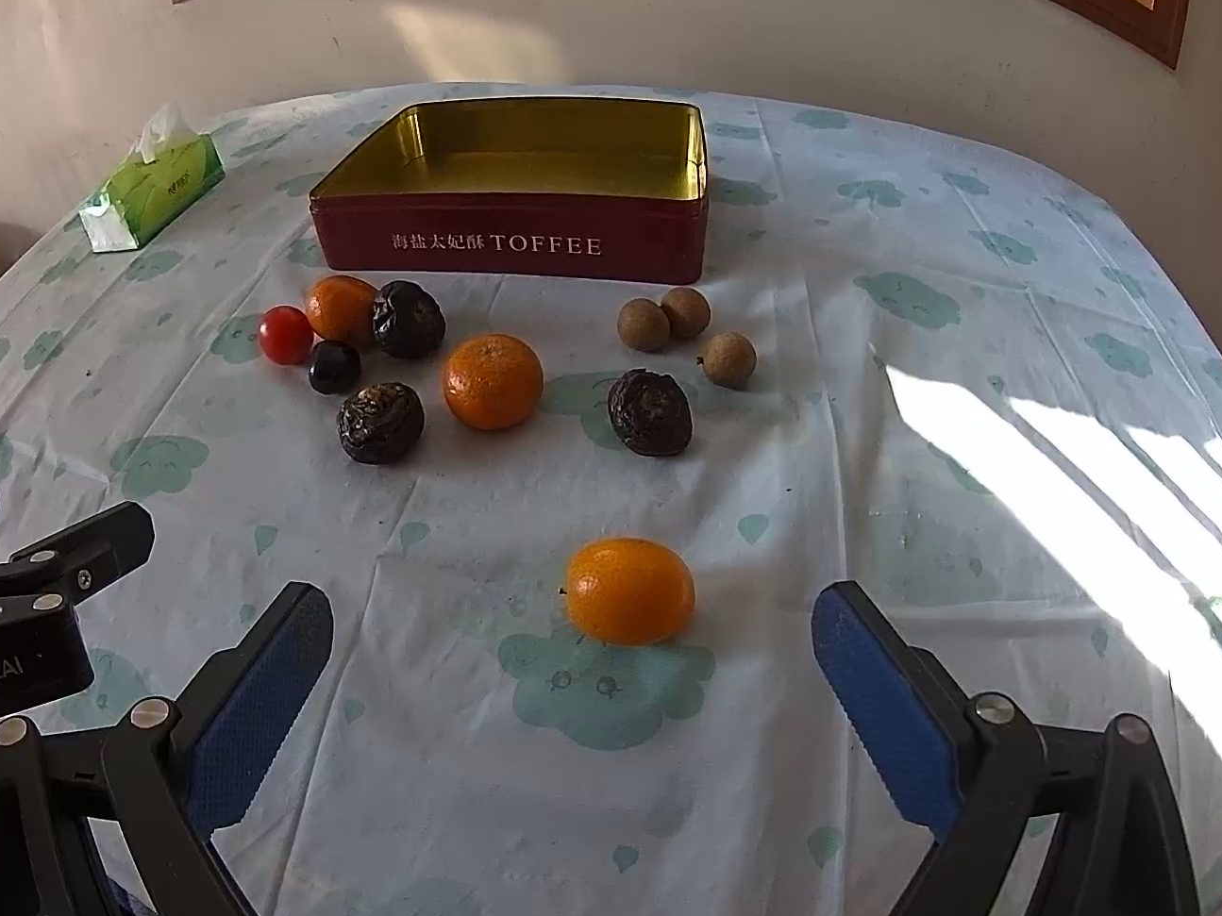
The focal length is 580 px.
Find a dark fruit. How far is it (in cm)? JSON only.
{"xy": [648, 411], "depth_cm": 22.4}
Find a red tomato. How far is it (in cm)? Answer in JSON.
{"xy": [286, 339], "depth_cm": 26.5}
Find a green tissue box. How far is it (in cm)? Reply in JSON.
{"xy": [140, 198], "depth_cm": 38.2}
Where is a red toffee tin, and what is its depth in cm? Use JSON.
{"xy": [386, 211], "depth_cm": 30.1}
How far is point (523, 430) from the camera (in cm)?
24.4
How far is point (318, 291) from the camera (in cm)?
26.2
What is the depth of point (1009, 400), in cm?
24.5
